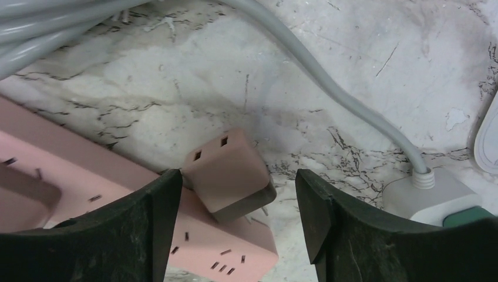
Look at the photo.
<question>A curtain is lowered over the photo from its top edge. Which of the pink power strip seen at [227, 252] or the plug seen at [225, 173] gets covered first?</question>
<answer>The plug.</answer>
<question>Once the picture is rotated 180 degrees, which would have the smaller top-origin y pixel value, the plug or the pink power strip?</question>
<answer>The pink power strip.</answer>
